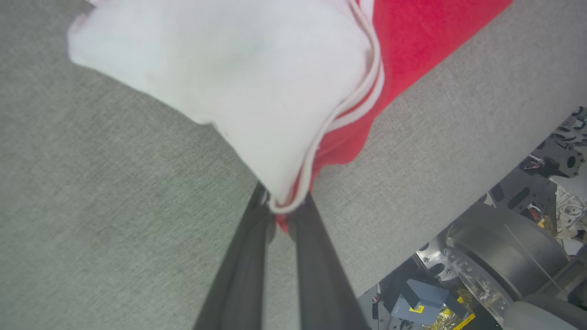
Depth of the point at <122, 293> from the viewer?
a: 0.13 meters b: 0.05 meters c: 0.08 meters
a
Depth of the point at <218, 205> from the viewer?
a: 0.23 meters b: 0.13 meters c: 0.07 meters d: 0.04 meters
b
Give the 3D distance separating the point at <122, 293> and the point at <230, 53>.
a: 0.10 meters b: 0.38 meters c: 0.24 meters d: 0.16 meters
d
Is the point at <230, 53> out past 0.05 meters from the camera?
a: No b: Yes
b
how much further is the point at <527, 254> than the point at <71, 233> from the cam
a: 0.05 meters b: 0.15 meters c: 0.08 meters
b
